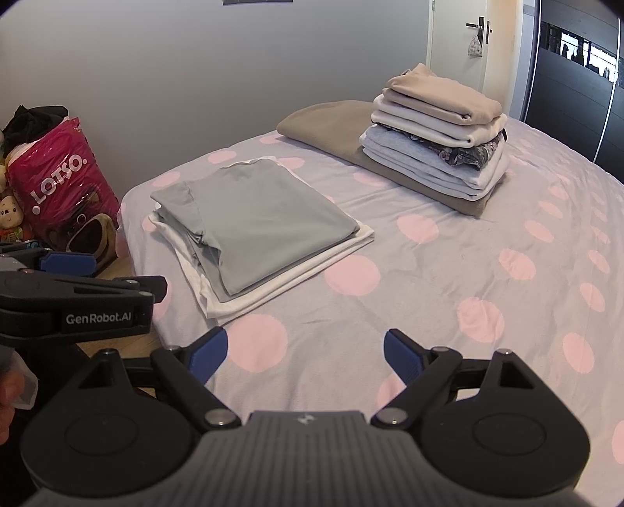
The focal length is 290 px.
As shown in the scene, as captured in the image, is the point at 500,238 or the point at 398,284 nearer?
the point at 398,284

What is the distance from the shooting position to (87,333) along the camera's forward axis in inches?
3.99

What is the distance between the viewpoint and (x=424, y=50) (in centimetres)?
178.9

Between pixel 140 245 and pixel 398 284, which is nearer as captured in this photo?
pixel 398 284

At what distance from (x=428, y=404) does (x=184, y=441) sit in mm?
57

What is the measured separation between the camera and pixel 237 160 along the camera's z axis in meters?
0.640

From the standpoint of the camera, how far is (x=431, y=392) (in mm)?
66

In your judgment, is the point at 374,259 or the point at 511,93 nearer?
the point at 374,259

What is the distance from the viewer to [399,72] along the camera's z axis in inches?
70.20

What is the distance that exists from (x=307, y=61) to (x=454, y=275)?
1.548 meters

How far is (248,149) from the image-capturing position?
0.683 metres

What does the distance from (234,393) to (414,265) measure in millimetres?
279

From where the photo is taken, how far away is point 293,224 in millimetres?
401

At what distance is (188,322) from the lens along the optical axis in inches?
13.15

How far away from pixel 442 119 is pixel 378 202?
0.600ft

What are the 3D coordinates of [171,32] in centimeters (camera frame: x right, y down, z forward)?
(-61.4, -104.5, 88.9)

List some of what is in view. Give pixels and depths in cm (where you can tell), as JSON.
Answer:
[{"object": "door", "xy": [460, 47], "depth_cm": 146.6}, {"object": "folded tan blanket", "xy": [324, 121], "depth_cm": 64.6}, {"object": "pink Lotso bag", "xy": [66, 187], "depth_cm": 80.0}, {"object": "folded white garment", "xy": [255, 298], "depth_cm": 33.8}, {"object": "folded grey shirt", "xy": [257, 222], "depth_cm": 39.9}, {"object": "dark wardrobe", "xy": [577, 90]}]

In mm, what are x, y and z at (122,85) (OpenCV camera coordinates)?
(-824, -794, 915)
